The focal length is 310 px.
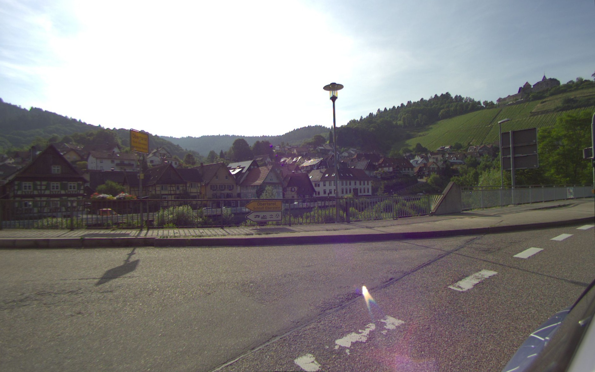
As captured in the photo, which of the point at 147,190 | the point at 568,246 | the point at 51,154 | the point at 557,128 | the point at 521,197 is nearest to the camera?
the point at 568,246

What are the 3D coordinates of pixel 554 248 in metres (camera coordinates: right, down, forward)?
(5.89, 1.44, 6.95)

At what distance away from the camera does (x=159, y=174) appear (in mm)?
65236

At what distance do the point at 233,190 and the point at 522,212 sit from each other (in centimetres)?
7036

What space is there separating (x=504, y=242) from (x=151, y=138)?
34.5ft

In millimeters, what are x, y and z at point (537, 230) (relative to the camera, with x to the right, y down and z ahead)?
(7490, 1429, 9447)

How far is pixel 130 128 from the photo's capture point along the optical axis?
9.06m

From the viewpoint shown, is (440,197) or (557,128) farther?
(557,128)

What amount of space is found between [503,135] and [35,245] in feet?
73.1

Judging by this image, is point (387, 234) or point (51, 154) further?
point (51, 154)

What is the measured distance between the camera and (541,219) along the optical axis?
1073 centimetres

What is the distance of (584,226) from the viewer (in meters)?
10.2

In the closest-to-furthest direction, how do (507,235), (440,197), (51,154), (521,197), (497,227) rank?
(507,235), (497,227), (440,197), (521,197), (51,154)

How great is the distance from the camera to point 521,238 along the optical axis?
8252 millimetres

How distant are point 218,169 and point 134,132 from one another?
6800 centimetres

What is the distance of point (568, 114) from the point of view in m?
37.1

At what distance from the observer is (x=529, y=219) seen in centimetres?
1096

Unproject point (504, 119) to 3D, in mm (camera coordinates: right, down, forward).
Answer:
(12541, -3595, 18277)

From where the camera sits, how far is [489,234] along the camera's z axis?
8.87m

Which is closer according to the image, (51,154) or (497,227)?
(497,227)

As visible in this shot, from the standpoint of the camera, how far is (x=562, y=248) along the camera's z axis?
22.6 ft

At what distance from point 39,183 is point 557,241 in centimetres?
6363

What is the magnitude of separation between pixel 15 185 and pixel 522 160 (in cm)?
6392
